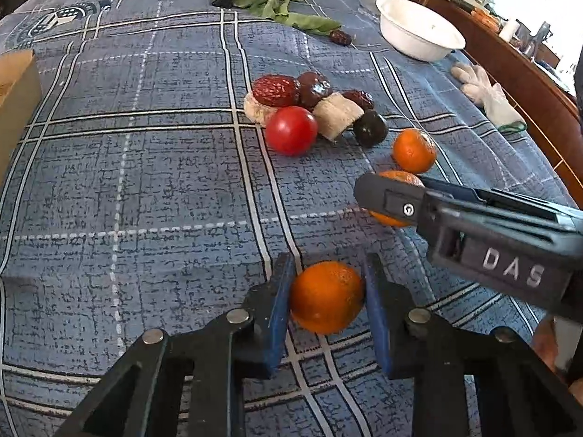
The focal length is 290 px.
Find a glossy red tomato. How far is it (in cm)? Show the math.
Position in the image: (291, 130)
Edges: (267, 121), (315, 140)
Apparent size = sqrt((315 - 267)^2 + (140 - 121)^2) = 52 px
Actual size ≈ 3.0 cm
Depth = focal length * actual size / apparent size = 290 * 3.0 / 52 = 16.7 cm
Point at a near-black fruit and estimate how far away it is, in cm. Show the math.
Position in the image: (369, 128)
Edges: (357, 142), (382, 118)
Apparent size = sqrt((382 - 357)^2 + (142 - 118)^2) = 35 px
Actual size ≈ 2.5 cm
Depth = focal length * actual size / apparent size = 290 * 2.5 / 35 = 20.7 cm
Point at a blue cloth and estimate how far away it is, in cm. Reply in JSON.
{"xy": [144, 176], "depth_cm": 12.8}
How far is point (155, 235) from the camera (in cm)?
11.2
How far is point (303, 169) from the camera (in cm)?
16.9
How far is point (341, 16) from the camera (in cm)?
40.0
